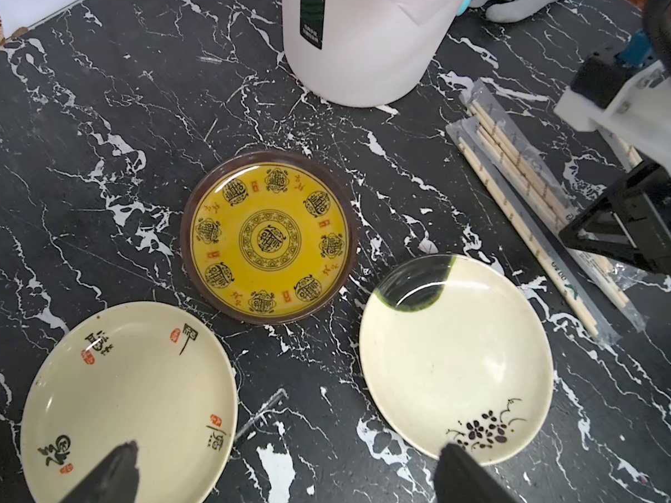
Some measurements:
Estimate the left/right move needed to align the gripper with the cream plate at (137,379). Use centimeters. 11.5 cm left, more or less.
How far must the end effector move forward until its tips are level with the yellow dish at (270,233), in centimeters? 23.5 cm forward.
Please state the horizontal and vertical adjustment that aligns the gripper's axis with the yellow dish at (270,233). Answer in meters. Move the gripper 0.017 m left and 0.043 m down.
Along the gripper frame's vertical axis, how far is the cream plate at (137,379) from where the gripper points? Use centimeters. Go 11.6 cm down.
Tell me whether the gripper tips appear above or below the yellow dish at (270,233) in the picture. The gripper tips appear below the yellow dish at (270,233) in the picture.
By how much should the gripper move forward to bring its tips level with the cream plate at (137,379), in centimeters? 14.8 cm from the fingertips.
